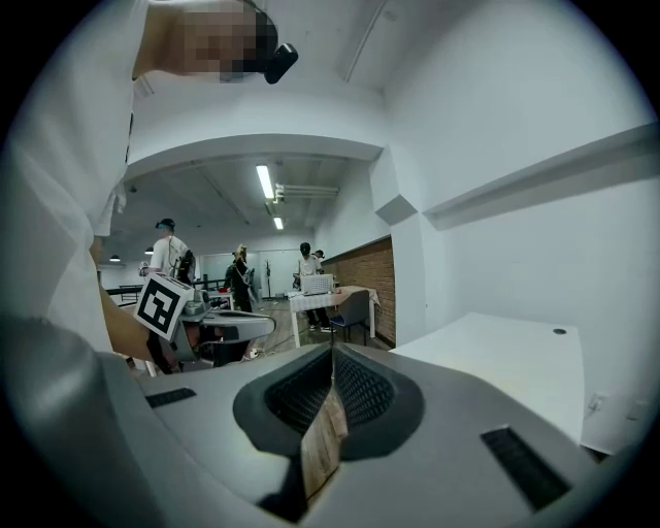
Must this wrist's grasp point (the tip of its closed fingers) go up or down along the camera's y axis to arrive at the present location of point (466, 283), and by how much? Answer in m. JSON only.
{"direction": "down", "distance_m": 0.060}

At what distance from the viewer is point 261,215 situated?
5.178 metres

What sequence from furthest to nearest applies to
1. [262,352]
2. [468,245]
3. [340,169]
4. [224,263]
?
[224,263] > [340,169] > [262,352] > [468,245]

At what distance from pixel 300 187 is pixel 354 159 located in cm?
127.6

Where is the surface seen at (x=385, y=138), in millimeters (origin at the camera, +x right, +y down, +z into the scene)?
(508, -1229, 1187)

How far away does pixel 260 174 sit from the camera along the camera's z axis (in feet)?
8.116

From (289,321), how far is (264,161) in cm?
342.9

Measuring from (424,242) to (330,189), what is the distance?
8.789 feet

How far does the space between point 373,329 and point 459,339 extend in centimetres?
189.3

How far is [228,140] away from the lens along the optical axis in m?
0.915

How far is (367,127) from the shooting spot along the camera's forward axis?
3.783 feet

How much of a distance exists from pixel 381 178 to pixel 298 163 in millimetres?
2272

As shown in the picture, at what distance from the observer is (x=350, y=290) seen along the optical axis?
7.479 feet

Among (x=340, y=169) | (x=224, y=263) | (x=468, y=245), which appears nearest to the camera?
(x=468, y=245)

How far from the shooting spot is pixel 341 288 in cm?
266.9

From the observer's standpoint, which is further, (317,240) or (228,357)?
(317,240)

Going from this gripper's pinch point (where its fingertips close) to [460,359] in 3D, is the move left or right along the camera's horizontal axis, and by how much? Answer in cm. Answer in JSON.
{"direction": "right", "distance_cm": 42.0}

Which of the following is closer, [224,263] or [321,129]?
[321,129]

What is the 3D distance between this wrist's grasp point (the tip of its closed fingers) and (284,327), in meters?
3.352

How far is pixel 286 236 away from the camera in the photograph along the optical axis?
5340 mm

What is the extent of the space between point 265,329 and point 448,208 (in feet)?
4.450

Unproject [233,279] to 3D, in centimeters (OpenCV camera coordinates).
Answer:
(-212.8, 27.6, 302.2)

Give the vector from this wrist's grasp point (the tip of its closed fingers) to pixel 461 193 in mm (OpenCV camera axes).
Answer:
(822, -519, 646)

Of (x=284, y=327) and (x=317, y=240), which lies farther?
(x=317, y=240)

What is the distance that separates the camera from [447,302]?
106.9 cm

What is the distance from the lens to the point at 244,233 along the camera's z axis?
197.81 inches

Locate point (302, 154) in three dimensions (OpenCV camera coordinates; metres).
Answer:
(-0.515, -1.992, 2.350)
